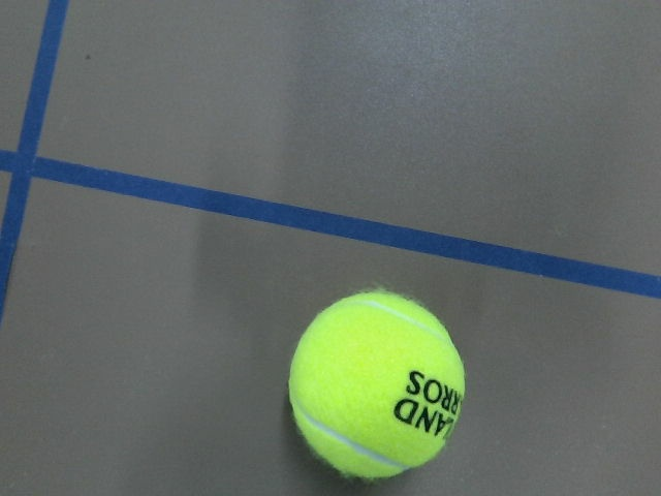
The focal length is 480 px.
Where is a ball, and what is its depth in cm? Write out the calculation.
Position in the image: (377, 371)
Endpoints: (343, 299), (408, 468)
Apparent span = √((408 - 343)² + (468 - 299)²) = 181 px
Real span ≈ 6.5 cm
Distance = focal length · real span / apparent span = 480 · 6.5 / 181 = 17.2 cm
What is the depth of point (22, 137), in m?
0.23
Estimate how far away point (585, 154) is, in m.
0.22
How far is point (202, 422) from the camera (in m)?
0.23
